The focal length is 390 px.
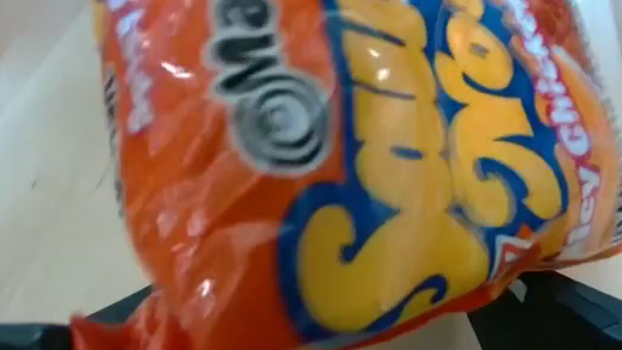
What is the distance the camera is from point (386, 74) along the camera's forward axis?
0.189ft

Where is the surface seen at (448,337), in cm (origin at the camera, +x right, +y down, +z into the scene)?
(4.0, 4.7, 11.1)

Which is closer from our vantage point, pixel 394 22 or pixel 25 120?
pixel 394 22

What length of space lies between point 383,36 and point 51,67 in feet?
0.579

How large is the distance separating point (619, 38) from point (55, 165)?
9.30 inches

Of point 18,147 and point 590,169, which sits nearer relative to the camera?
point 590,169

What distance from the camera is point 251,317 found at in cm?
5.1

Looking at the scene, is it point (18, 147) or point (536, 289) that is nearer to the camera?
point (536, 289)

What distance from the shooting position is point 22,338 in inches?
1.40

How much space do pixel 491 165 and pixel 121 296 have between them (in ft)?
0.380

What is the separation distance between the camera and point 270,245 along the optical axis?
0.167 ft

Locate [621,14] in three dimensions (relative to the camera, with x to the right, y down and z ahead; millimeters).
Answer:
(137, -71, 168)

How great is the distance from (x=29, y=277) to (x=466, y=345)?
0.460 feet

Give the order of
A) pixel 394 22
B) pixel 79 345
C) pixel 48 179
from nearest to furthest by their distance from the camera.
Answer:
pixel 79 345
pixel 394 22
pixel 48 179

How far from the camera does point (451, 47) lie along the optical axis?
0.211ft

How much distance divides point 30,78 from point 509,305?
0.671 feet

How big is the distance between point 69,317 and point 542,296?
130 millimetres

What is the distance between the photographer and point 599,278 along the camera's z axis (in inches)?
4.57

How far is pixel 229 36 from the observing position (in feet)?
0.179

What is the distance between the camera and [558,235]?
0.213 ft

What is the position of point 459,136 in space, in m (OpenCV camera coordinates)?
(0.023, -0.006, 0.061)

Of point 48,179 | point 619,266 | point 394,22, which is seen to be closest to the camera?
point 394,22

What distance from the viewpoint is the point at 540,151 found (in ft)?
0.211
